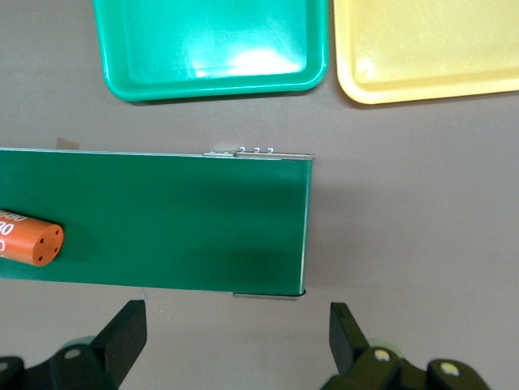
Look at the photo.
(1) Where is the orange cylinder at (31,241) left-right relative to the gripper fingers, and how far? In meters, please. Number only. Positive means right.
Solution: -0.217
(2) By how much should the gripper move forward to bring its tips level with the orange cylinder at (31,241)? In meters, please. Number only.
Solution: 0.148
